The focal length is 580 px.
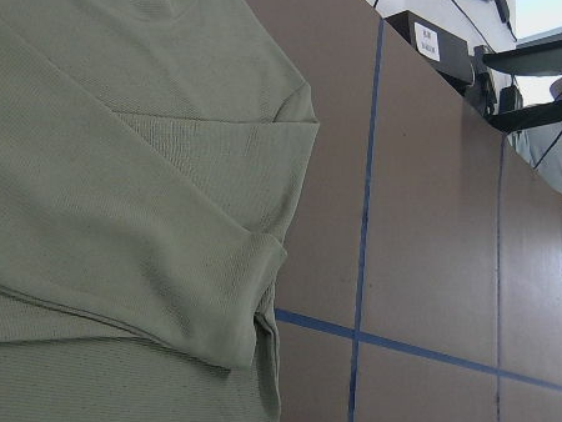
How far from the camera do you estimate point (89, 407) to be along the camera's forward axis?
0.377m

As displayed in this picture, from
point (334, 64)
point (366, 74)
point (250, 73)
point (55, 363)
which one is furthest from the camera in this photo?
point (366, 74)

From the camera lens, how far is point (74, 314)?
372mm

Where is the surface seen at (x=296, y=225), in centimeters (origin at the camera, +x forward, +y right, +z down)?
(56.9, 1.5, 1.4)

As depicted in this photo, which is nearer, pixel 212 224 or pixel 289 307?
pixel 212 224

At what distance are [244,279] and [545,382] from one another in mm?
842

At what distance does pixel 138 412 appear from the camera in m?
0.406

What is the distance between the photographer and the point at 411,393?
708mm

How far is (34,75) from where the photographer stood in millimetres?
367

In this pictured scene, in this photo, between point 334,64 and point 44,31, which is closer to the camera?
point 44,31

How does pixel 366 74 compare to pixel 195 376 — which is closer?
pixel 195 376

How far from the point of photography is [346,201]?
2.105 feet

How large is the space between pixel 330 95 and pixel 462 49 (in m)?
0.534

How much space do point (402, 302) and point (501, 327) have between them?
0.324m

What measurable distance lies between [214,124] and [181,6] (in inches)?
3.97

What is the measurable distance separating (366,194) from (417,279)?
149mm

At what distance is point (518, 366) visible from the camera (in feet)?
3.263

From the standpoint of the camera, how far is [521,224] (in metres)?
1.084

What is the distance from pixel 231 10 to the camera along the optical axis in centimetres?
52.2

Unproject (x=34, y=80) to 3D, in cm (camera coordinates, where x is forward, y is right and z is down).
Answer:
(36.6, -16.0, -8.5)

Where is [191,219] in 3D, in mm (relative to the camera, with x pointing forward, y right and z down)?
(459, -71, 6)

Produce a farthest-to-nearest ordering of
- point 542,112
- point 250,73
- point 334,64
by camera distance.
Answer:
point 542,112, point 334,64, point 250,73
